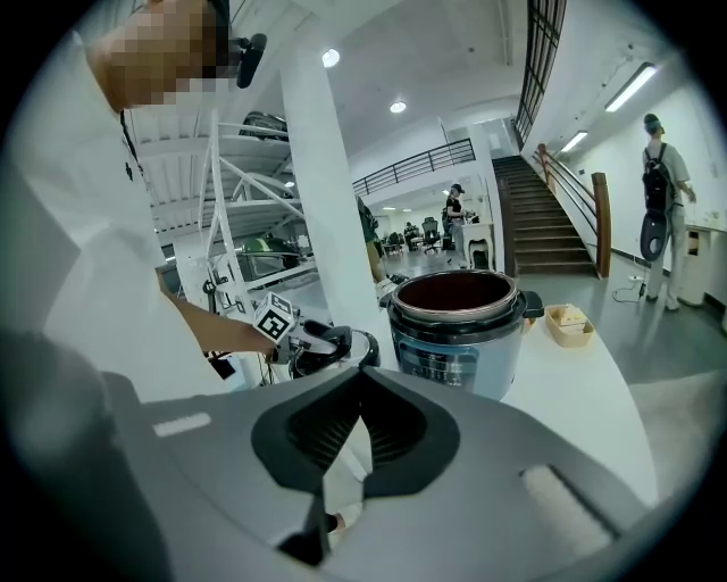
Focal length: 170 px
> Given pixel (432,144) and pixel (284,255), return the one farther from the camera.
pixel (432,144)
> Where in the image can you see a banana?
no banana in view
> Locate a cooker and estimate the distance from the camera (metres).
(460,324), 0.20 metres
